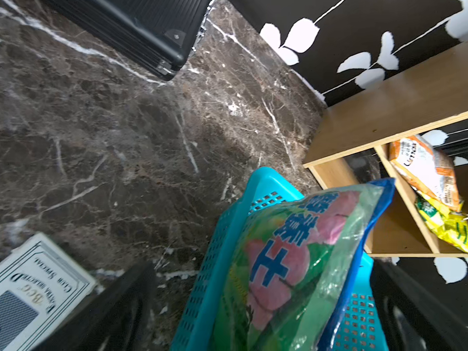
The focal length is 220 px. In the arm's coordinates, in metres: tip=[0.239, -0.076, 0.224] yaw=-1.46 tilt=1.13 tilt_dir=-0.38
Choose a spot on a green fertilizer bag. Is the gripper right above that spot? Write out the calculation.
Green fertilizer bag: at (286, 288)
Going straight down, the gripper lands at: (119, 267)
Offset right in the picture ≈ 0.036 m
Offset up in the picture ≈ -0.009 m
Picture right, in the arm's axes = (cos(yaw), sin(yaw)) = (cos(-1.46), sin(-1.46)) = (0.111, -0.994)
Picture up, in the arm's axes = (-sin(yaw), cos(yaw)) = (0.994, 0.111)
Move = offset right · picture right + offset up · picture up = 0.036 · (0.111, -0.994) + (-0.009) · (0.994, 0.111) = (-0.005, -0.037) m
New position = tip + move = (0.239, -0.076) + (-0.005, -0.037) = (0.234, -0.113) m
Distance to move = √((-0.005)² + (-0.037)²) = 0.037 m
Lined up (within 0.02 m)? 0.037 ≥ 0.02, so no
